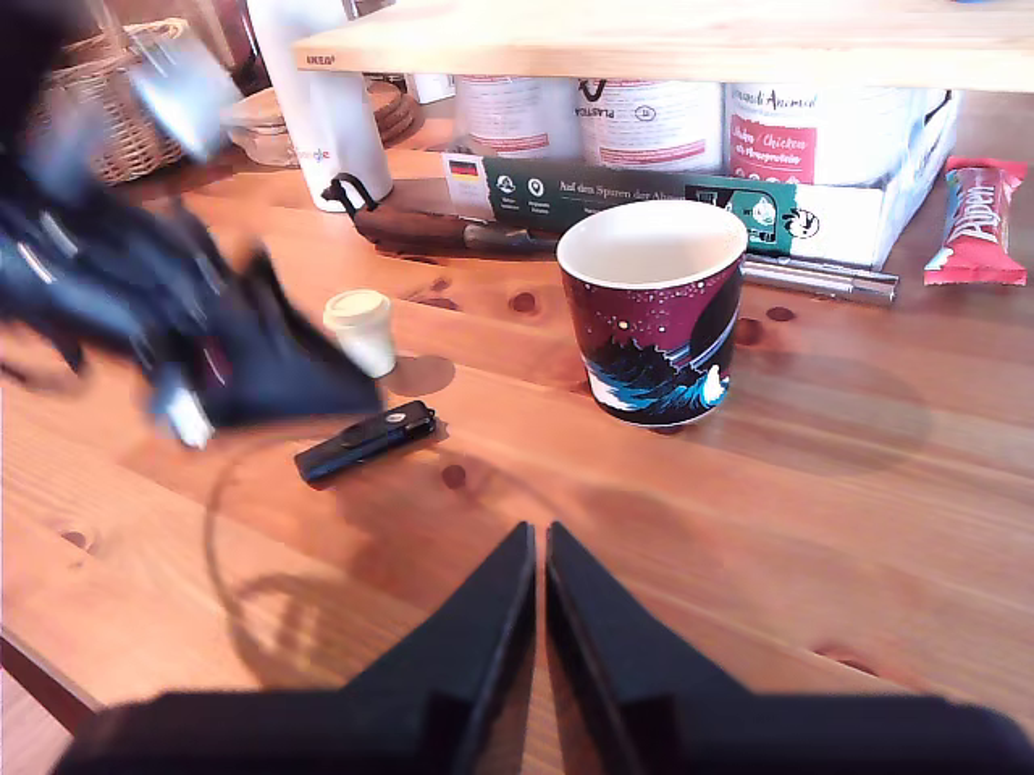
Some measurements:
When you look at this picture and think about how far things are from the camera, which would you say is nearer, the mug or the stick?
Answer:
The mug.
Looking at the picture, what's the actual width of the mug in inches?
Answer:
Approximately 3.0 in.
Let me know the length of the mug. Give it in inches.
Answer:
Approximately 4.3 in.
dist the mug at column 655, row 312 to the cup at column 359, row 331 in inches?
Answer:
Approximately 6.8 in.
